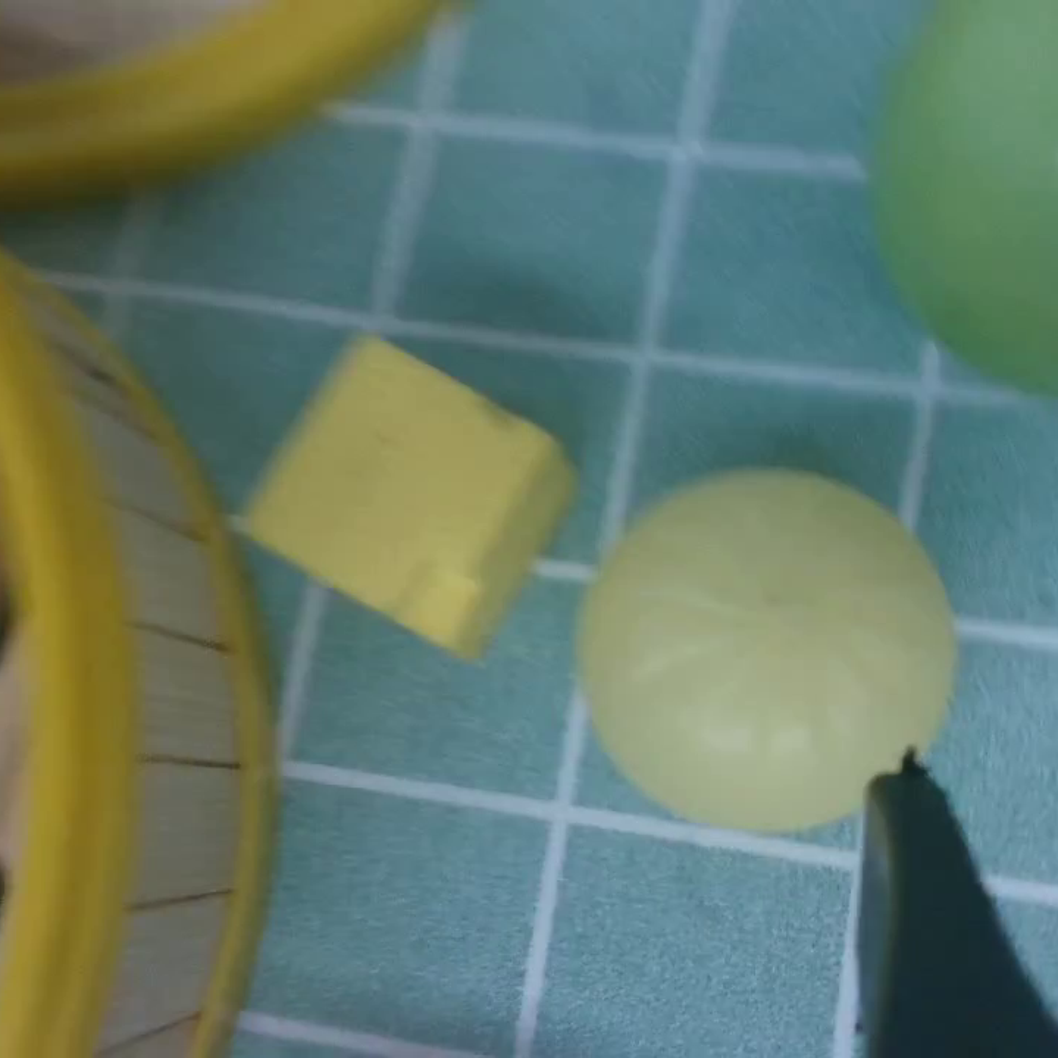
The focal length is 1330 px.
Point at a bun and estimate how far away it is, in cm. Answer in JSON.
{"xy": [766, 647], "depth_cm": 17.8}
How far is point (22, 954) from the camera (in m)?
0.158
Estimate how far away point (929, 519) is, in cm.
21.3
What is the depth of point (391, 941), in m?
0.213
